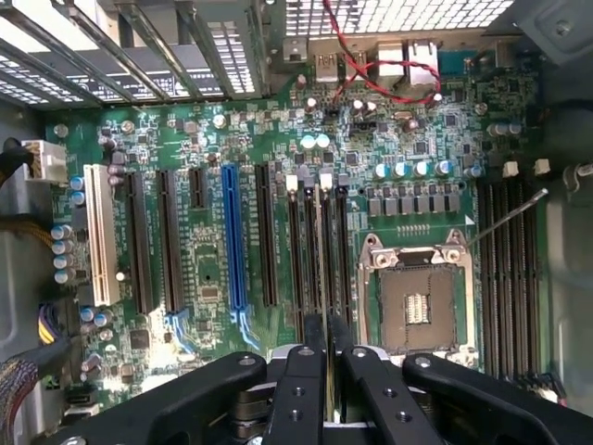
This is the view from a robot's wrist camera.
**Depth check: is the point at [439, 412] in front of the empty processor socket at [417, 300] from the camera's point of view? Return a boolean.**
true

**What's the length of the vector from the empty processor socket at [417, 300] to the ram at [321, 269] (centimeters)? Leave out the unit.**
6.8

**Give me the range from the camera to the ram at [321, 269]. (Unit: centimeters) Leave out the unit.**
23.1

**Less than 16 centimeters between the lens and the point at [272, 56]? Return a boolean.**
false

**i need the depth for the point at [506, 123]
(Unit: centimeters) Leave out the unit.**
23.3

**Does the point at [588, 178] fall at a range of less than 40 centimeters from the camera? Return a boolean.**
true

**I want to know how far the point at [590, 158] is from the camera. (Unit: centimeters) Leave out the unit.**
20.7

**From the viewpoint of this shot, is the point at [301, 74] under 50 centimeters away? Return a boolean.**
true

